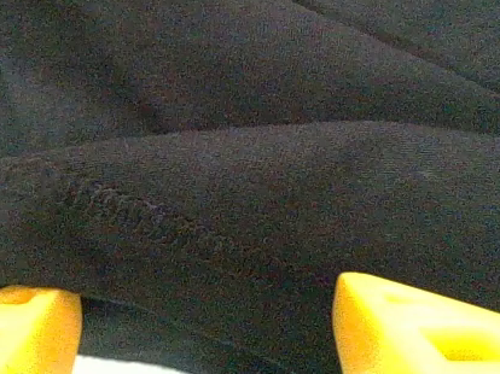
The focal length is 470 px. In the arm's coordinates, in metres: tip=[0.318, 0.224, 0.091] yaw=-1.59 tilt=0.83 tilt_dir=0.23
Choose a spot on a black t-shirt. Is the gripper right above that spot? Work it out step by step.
Black t-shirt: at (263, 65)
Spot straight below the gripper: (215, 296)
Error right in the image: about 0.007 m
Error up in the image: about 0.074 m
Image right, in the arm's axes = (cos(yaw), sin(yaw)) = (cos(-1.59), sin(-1.59)) = (-0.019, -1.000)
Image up, in the arm's axes = (-sin(yaw), cos(yaw)) = (1.000, -0.019)
Move = error right * image right + error up * image up = 0.007 * (-0.019, -1.000) + 0.074 * (1.000, -0.019) = (0.074, -0.008) m
Goal = tip + move = (0.318, 0.224) + (0.074, -0.008) = (0.392, 0.216) m
Distance to move = sqrt(0.074^2 + (-0.008)^2) = 0.074 m
Lined up (within 0.02 m)? 0.074 >= 0.02, so no
